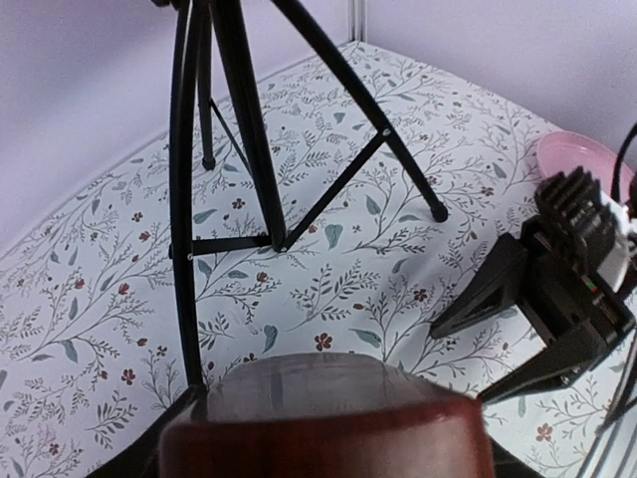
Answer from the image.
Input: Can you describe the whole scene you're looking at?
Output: A black stand with splayed, braced legs rises from a floral-patterned white surface, with pale walls behind it. On the right is a black robotic gripper with two pointed fingers and some cables, and a pink, rounded item sits near the right edge. Close to the camera at the bottom is a blurry reddish-brown object with a clear, pale top.
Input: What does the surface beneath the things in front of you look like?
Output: It is a white surface printed with leafy sprigs and small reddish flowers.
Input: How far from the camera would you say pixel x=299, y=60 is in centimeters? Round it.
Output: 65 cm, roughly.
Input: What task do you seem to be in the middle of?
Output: I seem to be holding or moving a reddish-brown object with a clear, pale top, though the exact goal isn't clear from this one view.
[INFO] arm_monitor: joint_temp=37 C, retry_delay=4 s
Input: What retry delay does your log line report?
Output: The log line reports a retry delay of 4 s.
